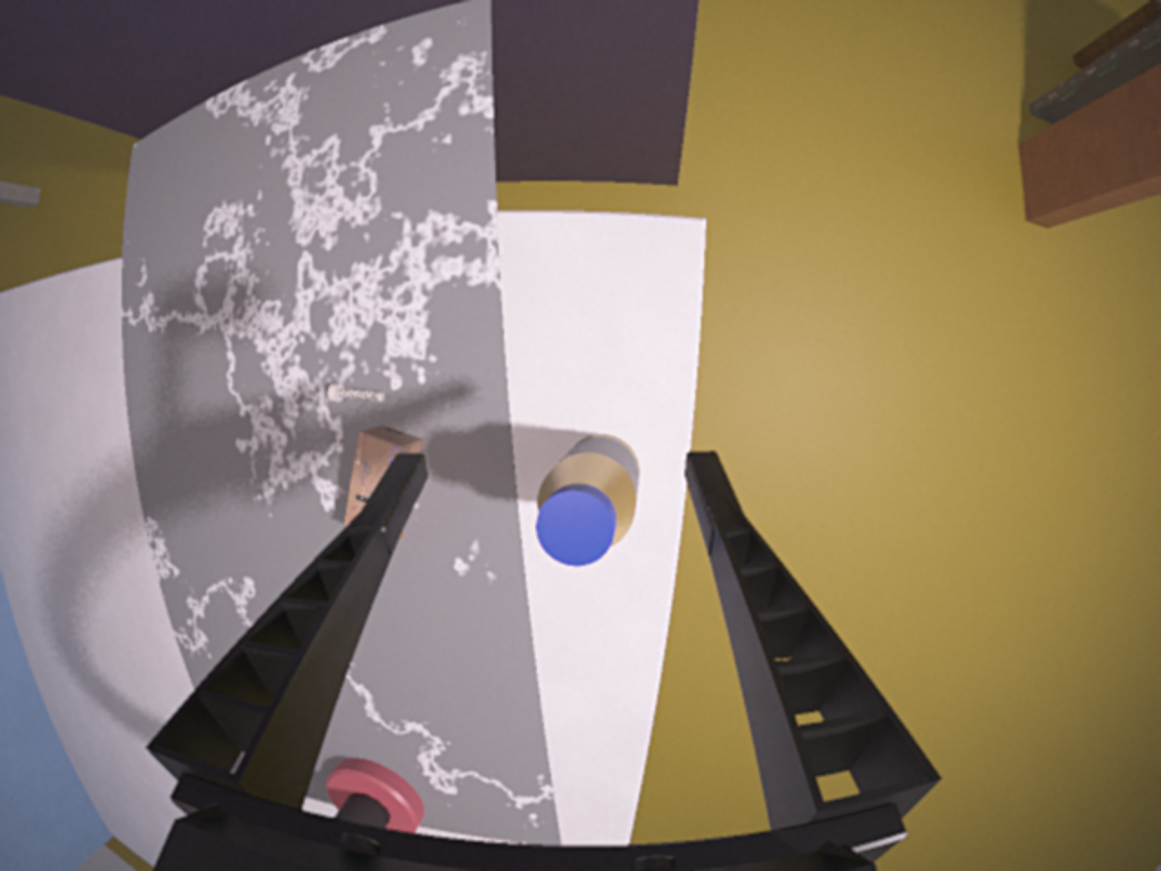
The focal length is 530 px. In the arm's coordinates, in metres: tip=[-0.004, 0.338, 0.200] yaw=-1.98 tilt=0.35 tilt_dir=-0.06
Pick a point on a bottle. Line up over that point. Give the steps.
Bottle: pixel (586, 498)
Where the gripper would land: (602, 415)
Error right in the picture ≈ 0.004 m
Error up in the picture ≈ -0.020 m
Picture right, in the arm's axes = (cos(yaw), sin(yaw)) = (cos(-1.98), sin(-1.98)) = (-0.398, -0.917)
Picture up, in the arm's axes = (-sin(yaw), cos(yaw)) = (0.917, -0.398)
Move = error right × picture right + error up × picture up = 0.004 × (-0.398, -0.917) + (-0.020) × (0.917, -0.398) = (-0.020, 0.004) m
Goal = tip + move = (-0.004, 0.338) + (-0.020, 0.004) = (-0.024, 0.342) m
Distance to move = √((-0.020)² + 0.004²) = 0.02040 m
Lined up before moving (within 0.02 m)? 0.02040 ≥ 0.02, so no
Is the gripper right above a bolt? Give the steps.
Bolt: pixel (341, 392)
Where the gripper would land: (602, 415)
Error right in the picture ≈ -0.164 m
Error up in the picture ≈ 0.015 m
Picture right, in the arm's axes = (cos(yaw), sin(yaw)) = (cos(-1.98), sin(-1.98)) = (-0.398, -0.917)
Picture up, in the arm's axes = (-sin(yaw), cos(yaw)) = (0.917, -0.398)
Move = error right × picture right + error up × picture up = -0.164 × (-0.398, -0.917) + 0.015 × (0.917, -0.398) = (0.079, 0.144) m
Goal = tip + move = (-0.004, 0.338) + (0.079, 0.144) = (0.075, 0.482) m
Distance to move = √(0.079² + 0.144²) = 0.164 m
Lined up (within 0.02 m)? 0.164 ≥ 0.02, so no
